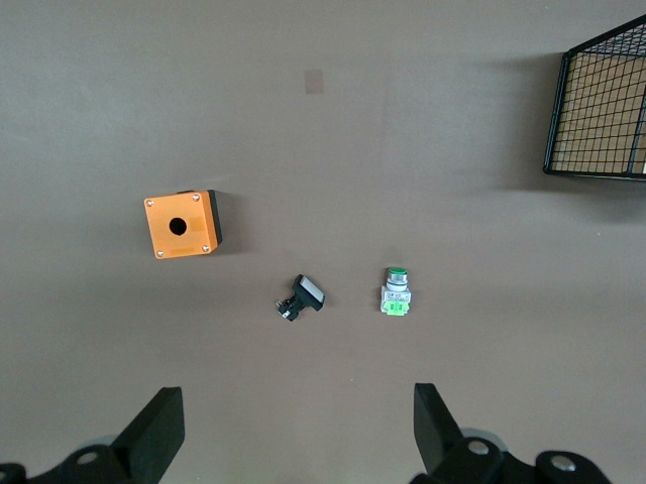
(1) Where along the depth axis is the spot at pixel (x=603, y=449), counting from the camera?
[a] 114 cm
[b] 63 cm
Solution: [b]
(2) how much behind the spot at pixel (x=159, y=432) is the spot at pixel (x=404, y=178)
[a] 26 cm
[b] 10 cm
[c] 41 cm
[d] 16 cm
Solution: [c]
(3) How far from the camera would you say the spot at pixel (x=96, y=120) is?
[a] 35 cm
[b] 75 cm
[c] 51 cm
Solution: [c]
(4) Would the spot at pixel (x=366, y=304) be farther from the viewpoint than the spot at pixel (x=221, y=22)?
[a] No
[b] Yes
Solution: [b]
(5) distance the spot at pixel (x=221, y=22) and the spot at pixel (x=96, y=120)
[a] 21 cm
[b] 38 cm
[c] 11 cm
Solution: [a]
(6) Length of the straight line joining the spot at pixel (x=159, y=432) and the spot at pixel (x=603, y=449)?
[a] 17 cm
[b] 36 cm
[c] 76 cm
[d] 162 cm
Solution: [c]
(7) Could you estimate how far the spot at pixel (x=83, y=465) is from the camera?
[a] 10 cm
[b] 4 cm
[c] 15 cm
[d] 6 cm
Solution: [a]
